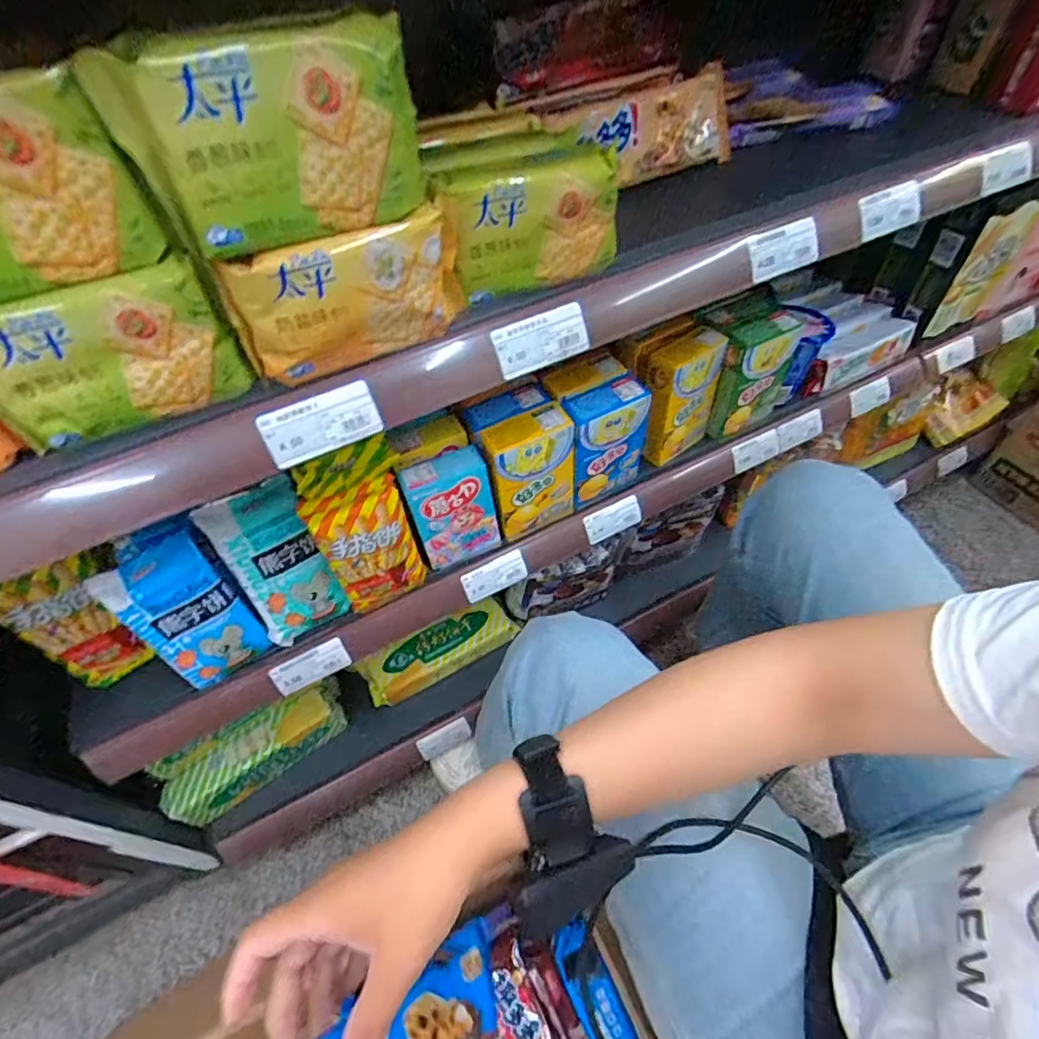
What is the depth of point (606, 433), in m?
0.612
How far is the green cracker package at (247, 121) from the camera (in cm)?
29.4
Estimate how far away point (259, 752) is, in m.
0.735
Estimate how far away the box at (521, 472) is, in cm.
61.5
